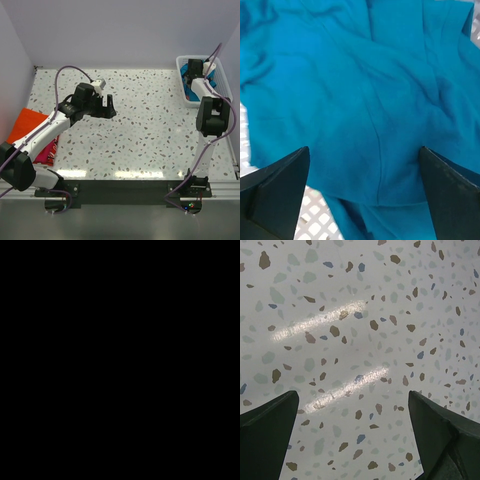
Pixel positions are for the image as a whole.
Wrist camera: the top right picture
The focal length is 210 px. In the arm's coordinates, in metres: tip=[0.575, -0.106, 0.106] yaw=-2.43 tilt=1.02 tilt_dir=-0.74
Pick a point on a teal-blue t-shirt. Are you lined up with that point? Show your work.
Teal-blue t-shirt: at (367, 97)
Where the gripper would land, going straight down: (369, 154)
Gap right in the picture ≈ -0.001 m
Gap up in the picture ≈ 0.046 m
Picture right, in the arm's axes = (cos(yaw), sin(yaw)) = (cos(-2.43), sin(-2.43)) = (-0.757, -0.653)
Picture up, in the arm's axes = (-sin(yaw), cos(yaw)) = (0.653, -0.757)
Move = gap right * picture right + gap up * picture up = -0.001 * (-0.757, -0.653) + 0.046 * (0.653, -0.757) = (0.031, -0.034) m
Target = tip + move = (0.575, -0.106) + (0.031, -0.034) = (0.606, -0.140) m
Distance to move = sqrt(0.031^2 + (-0.034)^2) = 0.046 m
Lined up (within 0.02 m)? 0.046 >= 0.02, so no
